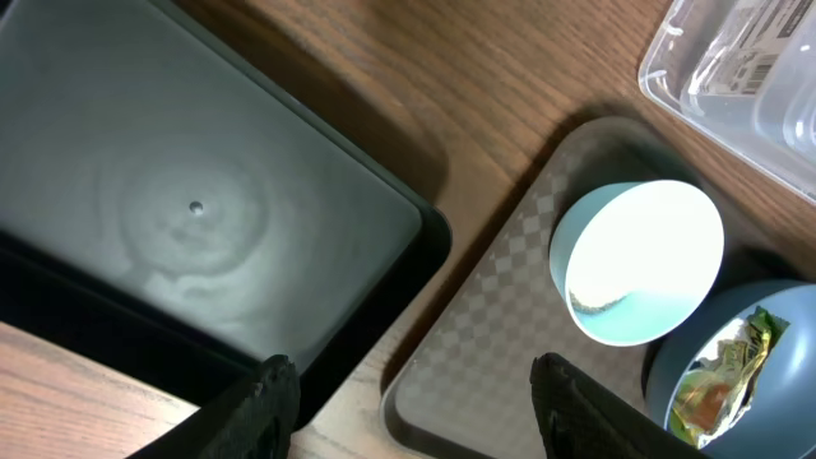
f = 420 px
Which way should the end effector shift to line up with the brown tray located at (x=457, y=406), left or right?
right
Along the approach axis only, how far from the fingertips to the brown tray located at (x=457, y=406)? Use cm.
17.3cm
